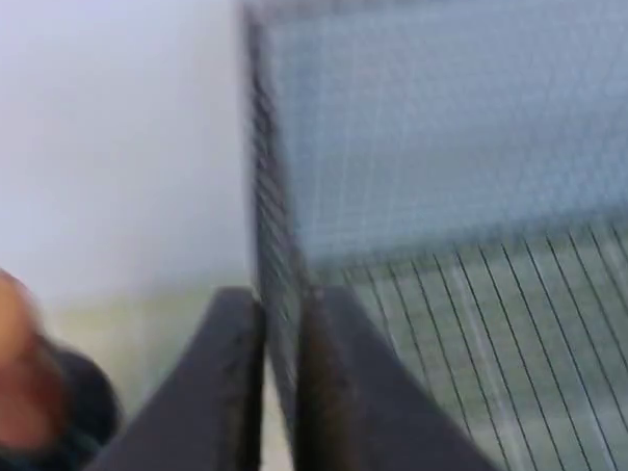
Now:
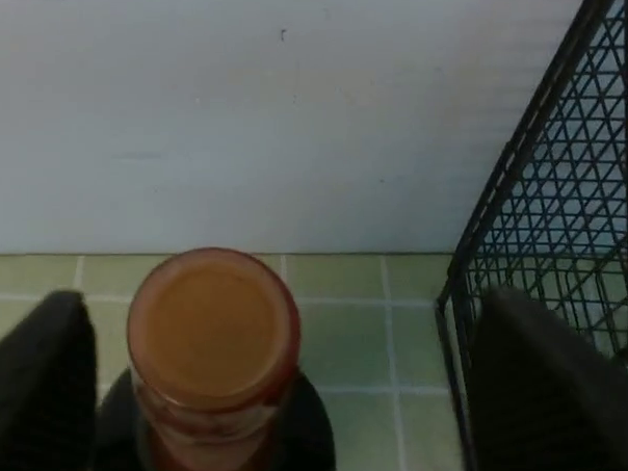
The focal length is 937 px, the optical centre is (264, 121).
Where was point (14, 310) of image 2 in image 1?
out of view
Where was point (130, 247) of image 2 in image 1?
hidden
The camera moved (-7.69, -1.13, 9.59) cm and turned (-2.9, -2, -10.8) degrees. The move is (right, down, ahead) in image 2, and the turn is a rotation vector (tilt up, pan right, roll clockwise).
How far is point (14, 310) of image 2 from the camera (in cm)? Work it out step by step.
Same point in image 1: out of view, so can't triangulate
Depth by eye ≈ 43.0 cm
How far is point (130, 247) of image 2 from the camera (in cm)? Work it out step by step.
Same point in image 1: hidden, so can't triangulate
Depth by eye ≈ 44.3 cm
